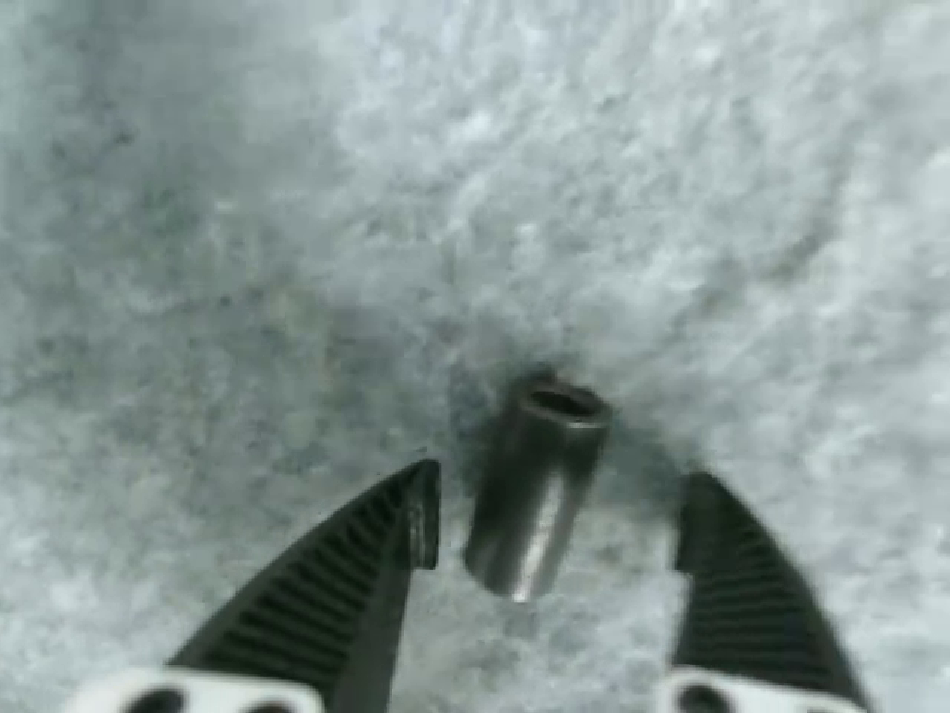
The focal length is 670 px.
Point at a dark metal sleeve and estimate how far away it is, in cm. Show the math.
Pixel: (539, 474)
Edges: (499, 595), (567, 384)
Size in the image = √((567 − 499)² + (595 − 384)²) = 222 px
True size ≈ 3.8 cm
Distance = focal length × true size ÷ size in the image = 670 × 3.8 ÷ 222 = 11.5 cm
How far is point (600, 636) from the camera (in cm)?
13.0
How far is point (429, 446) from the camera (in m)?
0.124
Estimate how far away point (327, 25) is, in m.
0.108
